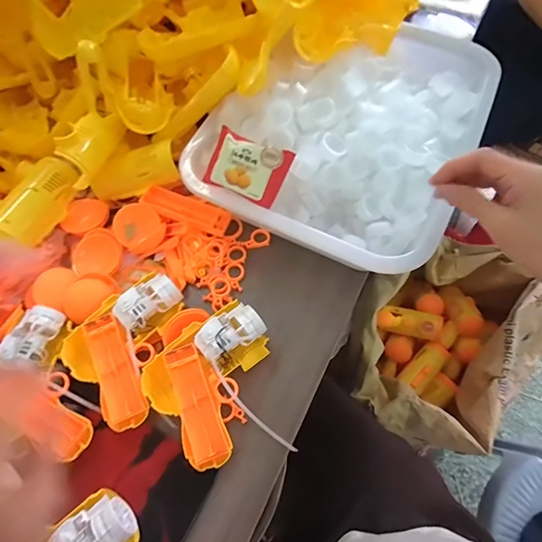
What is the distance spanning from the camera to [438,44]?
50.2 cm

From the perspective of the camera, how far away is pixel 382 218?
0.402 m

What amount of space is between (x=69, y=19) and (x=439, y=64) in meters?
0.469

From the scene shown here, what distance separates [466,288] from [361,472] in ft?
1.844

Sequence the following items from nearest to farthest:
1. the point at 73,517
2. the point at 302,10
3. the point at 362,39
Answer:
the point at 73,517, the point at 302,10, the point at 362,39

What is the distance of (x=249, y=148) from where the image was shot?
1.241 feet

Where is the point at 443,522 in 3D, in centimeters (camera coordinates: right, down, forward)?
(20.9, 30.5, 44.3)

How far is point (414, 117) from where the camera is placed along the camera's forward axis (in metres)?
0.435

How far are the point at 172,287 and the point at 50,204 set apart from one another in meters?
0.190

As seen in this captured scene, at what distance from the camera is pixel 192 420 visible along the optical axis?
35.4cm

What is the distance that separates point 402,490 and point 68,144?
58.3 cm

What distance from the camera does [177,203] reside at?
0.459 metres

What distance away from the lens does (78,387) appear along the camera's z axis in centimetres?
37.2

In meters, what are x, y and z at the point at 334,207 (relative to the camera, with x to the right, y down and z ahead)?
(0.076, -0.076, 0.438)

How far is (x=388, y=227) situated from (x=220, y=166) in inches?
7.54

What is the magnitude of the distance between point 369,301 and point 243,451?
447 mm

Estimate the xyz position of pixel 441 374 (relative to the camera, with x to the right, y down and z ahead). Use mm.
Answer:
(373, 227, 798)

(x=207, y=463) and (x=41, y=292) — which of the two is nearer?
(x=207, y=463)

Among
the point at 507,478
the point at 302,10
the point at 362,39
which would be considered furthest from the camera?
the point at 507,478

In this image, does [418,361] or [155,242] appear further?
[418,361]

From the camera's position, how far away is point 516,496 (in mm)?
601

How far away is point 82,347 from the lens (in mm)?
382

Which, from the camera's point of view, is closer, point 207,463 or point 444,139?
point 207,463
